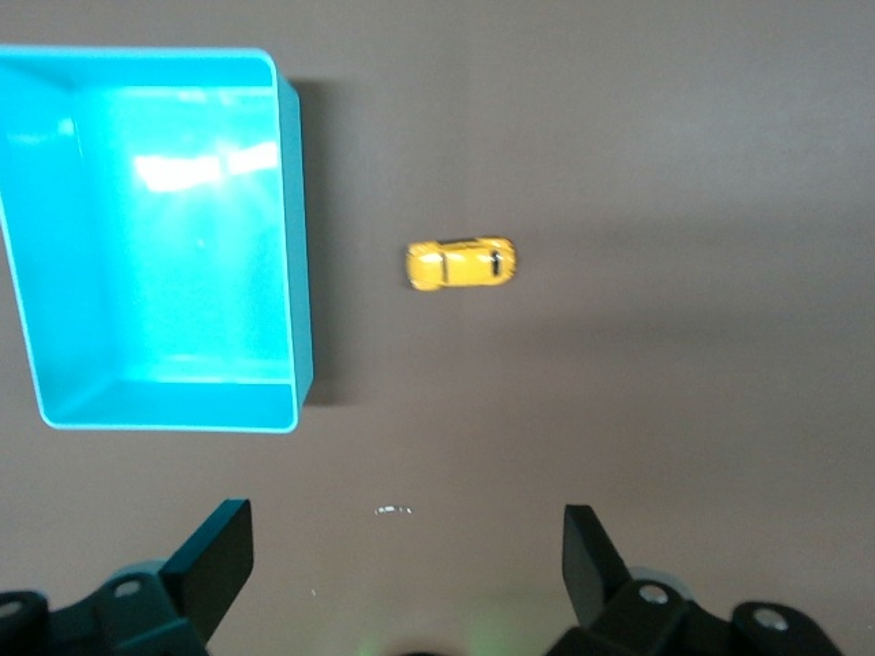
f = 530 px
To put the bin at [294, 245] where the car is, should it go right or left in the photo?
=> right
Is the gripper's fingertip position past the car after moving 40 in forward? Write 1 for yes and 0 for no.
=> 1
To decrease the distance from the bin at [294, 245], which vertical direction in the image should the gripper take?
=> up
